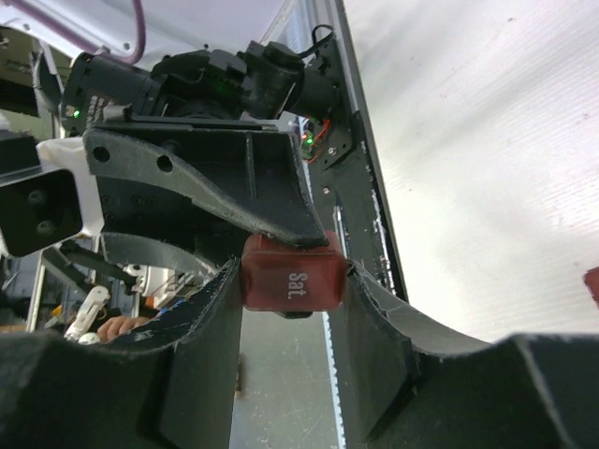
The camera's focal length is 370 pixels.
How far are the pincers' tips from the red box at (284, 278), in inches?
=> 0.6 inches away.
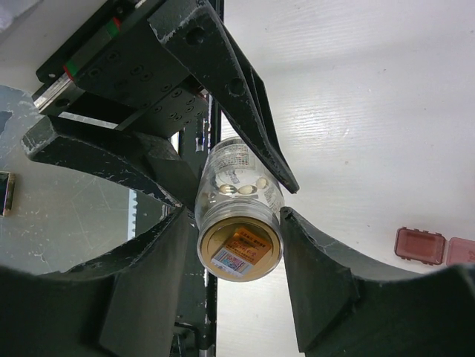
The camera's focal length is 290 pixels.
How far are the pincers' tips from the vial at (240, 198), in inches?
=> 0.7 inches away.
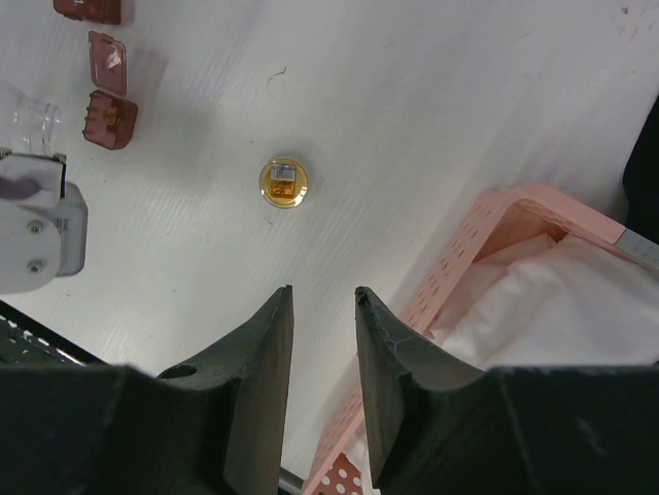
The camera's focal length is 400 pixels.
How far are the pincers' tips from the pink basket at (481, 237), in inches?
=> 5.1 inches away.
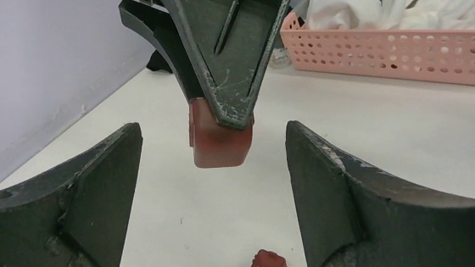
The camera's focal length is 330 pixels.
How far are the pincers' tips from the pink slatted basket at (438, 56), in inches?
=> 15.4 inches away.
